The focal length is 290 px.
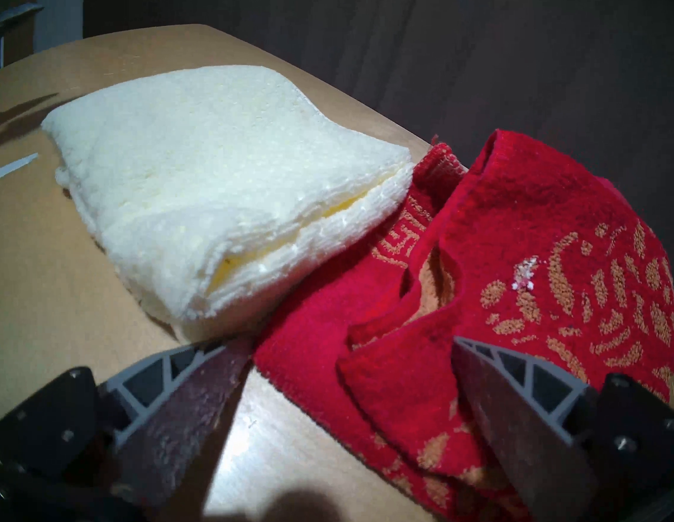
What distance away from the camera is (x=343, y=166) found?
14.5 centimetres

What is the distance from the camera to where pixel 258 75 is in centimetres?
19.0

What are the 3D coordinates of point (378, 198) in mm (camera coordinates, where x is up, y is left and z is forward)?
(29, -19, 133)

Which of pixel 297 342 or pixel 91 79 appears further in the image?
pixel 91 79

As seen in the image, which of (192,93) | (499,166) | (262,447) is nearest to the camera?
(262,447)

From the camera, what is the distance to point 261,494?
9.2 centimetres

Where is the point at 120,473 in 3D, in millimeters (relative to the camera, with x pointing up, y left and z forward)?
(-40, 41, 44)

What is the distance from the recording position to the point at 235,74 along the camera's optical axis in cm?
17.9

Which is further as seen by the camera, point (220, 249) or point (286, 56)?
point (286, 56)

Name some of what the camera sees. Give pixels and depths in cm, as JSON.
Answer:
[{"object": "cream towel", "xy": [217, 194], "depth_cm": 11.4}, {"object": "red towel", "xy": [507, 273], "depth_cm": 12.7}]

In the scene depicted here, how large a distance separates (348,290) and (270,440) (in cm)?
6.6

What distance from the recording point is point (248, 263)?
0.301 feet

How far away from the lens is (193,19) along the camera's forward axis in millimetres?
1189

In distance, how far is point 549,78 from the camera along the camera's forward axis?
0.57 meters

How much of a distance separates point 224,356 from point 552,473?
0.09 meters

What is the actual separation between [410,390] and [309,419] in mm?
46

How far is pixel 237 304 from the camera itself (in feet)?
0.30

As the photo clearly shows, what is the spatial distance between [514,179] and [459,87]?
0.78 metres
